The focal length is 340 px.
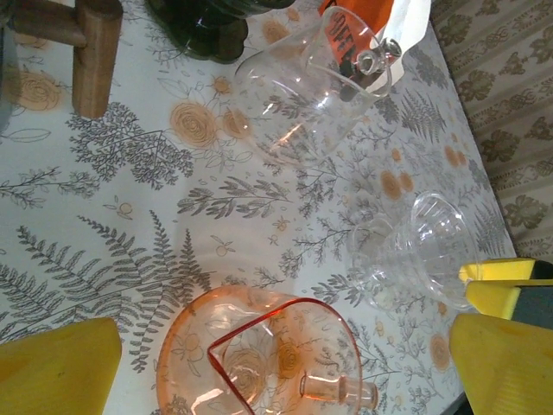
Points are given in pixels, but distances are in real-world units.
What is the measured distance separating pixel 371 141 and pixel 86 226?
339 mm

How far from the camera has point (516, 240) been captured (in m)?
0.667

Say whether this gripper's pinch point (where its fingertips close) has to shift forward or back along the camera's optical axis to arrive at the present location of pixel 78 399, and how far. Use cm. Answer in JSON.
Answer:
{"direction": "back", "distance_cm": 1.8}

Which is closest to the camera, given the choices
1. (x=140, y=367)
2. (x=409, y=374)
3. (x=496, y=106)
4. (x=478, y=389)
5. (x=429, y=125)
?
(x=478, y=389)

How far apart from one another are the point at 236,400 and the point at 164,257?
0.108 m

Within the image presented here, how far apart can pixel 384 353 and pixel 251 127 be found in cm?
25.1

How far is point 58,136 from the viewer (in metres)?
0.208

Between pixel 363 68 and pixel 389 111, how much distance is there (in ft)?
0.668

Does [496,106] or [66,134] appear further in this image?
[496,106]

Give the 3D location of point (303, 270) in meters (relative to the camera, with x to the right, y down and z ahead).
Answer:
(0.021, 0.055, 0.297)

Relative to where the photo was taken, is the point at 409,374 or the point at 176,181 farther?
the point at 409,374

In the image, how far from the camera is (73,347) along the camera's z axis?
7.4cm

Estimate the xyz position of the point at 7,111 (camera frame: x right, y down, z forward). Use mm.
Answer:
(-159, -56, 195)

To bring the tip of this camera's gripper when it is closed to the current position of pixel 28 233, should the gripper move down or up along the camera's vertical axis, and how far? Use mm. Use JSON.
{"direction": "up", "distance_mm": 21}

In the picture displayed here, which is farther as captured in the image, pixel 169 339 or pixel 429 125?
pixel 429 125

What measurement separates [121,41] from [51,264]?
17.3 cm

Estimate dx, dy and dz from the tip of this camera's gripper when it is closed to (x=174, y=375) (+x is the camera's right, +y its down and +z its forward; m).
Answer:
(-0.067, 0.070, 0.114)

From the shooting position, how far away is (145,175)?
23.4cm

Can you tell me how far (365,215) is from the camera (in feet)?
1.223

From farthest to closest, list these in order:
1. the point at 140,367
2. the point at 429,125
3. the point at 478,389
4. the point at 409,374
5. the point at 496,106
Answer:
the point at 496,106, the point at 429,125, the point at 409,374, the point at 140,367, the point at 478,389

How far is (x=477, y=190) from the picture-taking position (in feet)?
1.943

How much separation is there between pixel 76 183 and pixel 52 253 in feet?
0.147

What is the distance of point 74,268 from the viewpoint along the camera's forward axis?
192 mm

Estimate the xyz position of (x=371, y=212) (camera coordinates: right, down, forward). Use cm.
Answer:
(10.5, 0.5, 38.2)

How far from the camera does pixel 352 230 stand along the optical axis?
1.156ft

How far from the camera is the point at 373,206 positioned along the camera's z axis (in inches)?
15.28

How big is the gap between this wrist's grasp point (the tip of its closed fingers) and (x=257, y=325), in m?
0.169
